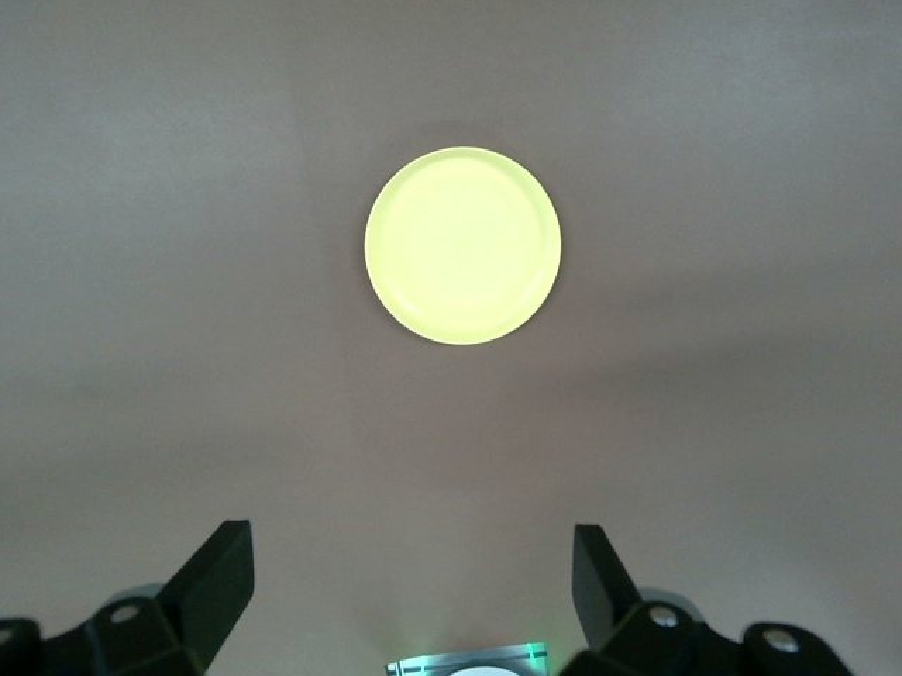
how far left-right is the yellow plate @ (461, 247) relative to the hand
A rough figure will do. 2 centimetres right
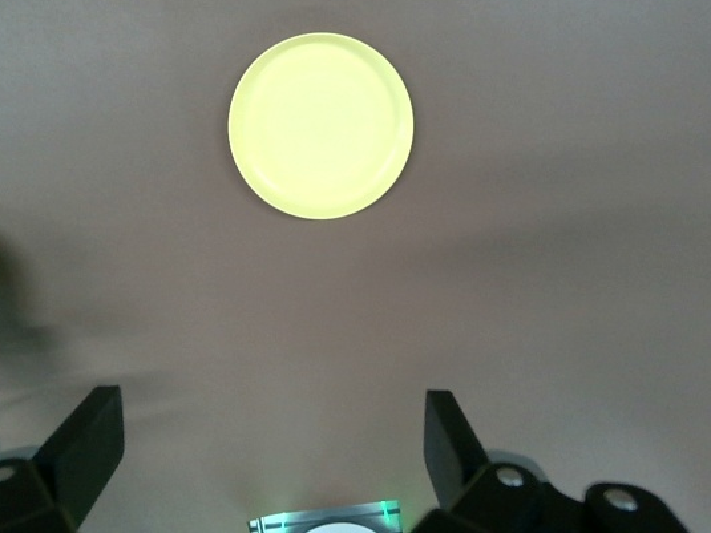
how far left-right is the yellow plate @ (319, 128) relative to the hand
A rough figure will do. 2 centimetres right
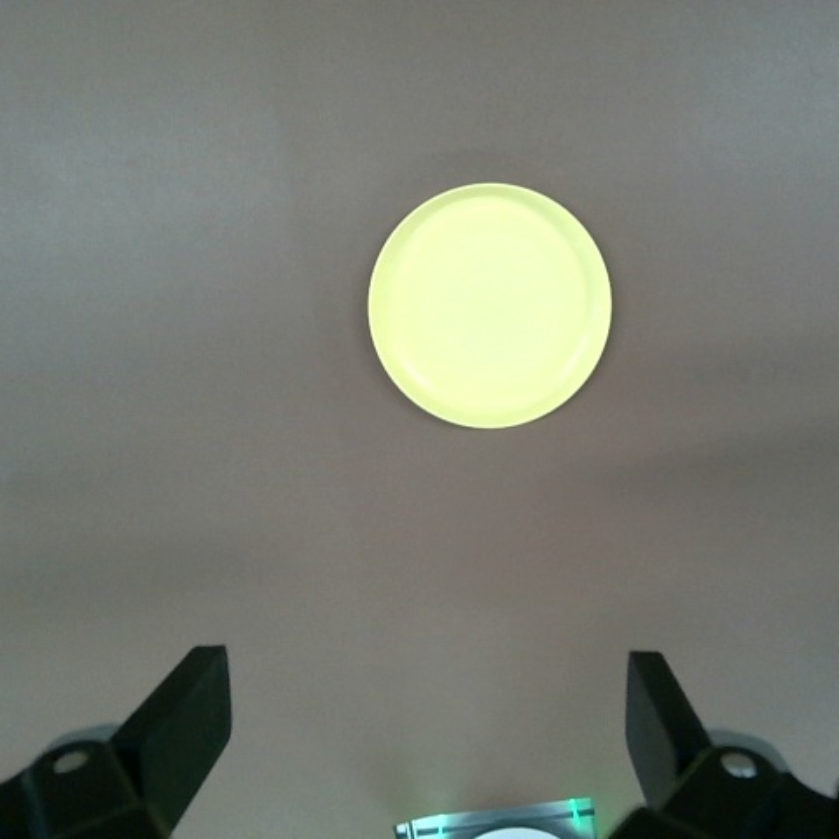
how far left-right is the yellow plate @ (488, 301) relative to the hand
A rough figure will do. 2 centimetres right
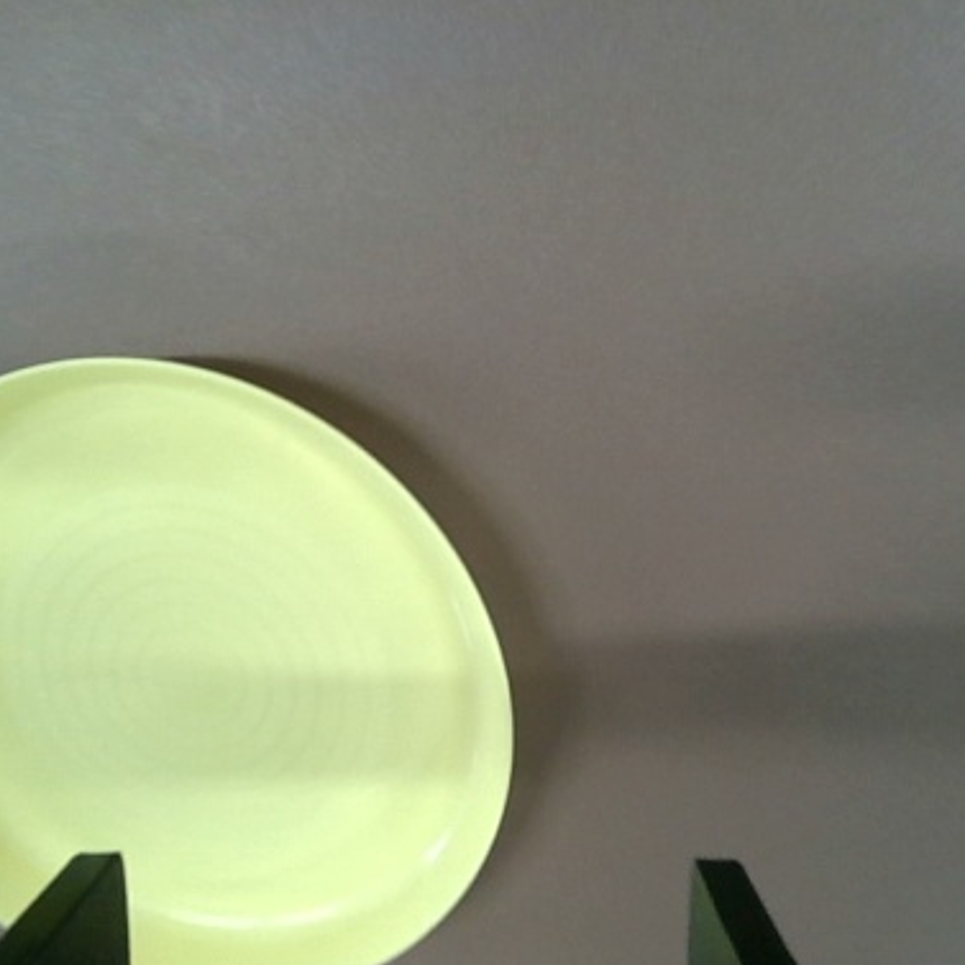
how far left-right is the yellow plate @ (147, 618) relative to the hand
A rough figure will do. 8 centimetres left
